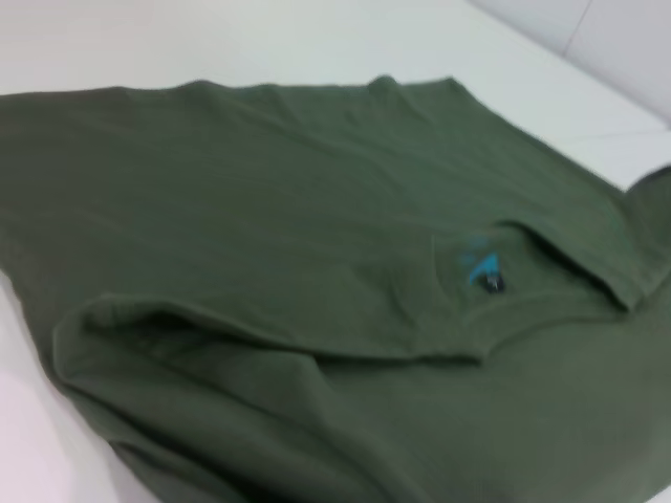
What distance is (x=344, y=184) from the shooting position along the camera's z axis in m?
0.465

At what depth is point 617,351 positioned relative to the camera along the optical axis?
1.297ft

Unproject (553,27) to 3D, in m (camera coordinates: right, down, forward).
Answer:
(0.334, -0.339, 0.960)

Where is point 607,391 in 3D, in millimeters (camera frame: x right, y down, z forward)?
(157, 77, 363)

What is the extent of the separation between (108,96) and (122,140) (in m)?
0.060

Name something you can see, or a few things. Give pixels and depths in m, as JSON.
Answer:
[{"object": "shirt", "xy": [263, 211], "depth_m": 0.408}]

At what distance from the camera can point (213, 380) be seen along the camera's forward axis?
0.930 ft

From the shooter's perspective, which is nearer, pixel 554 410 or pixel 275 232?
pixel 554 410

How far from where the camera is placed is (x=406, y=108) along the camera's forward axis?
0.619m

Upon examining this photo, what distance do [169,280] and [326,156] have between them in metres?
0.201

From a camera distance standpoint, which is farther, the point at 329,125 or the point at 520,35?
the point at 520,35

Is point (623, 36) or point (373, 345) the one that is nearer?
point (373, 345)

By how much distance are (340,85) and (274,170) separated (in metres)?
0.201

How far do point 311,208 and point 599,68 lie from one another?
26.31 inches

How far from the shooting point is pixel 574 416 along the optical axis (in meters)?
0.339

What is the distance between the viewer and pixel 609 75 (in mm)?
903

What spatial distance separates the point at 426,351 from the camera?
0.345 m

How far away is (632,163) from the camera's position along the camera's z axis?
697 millimetres
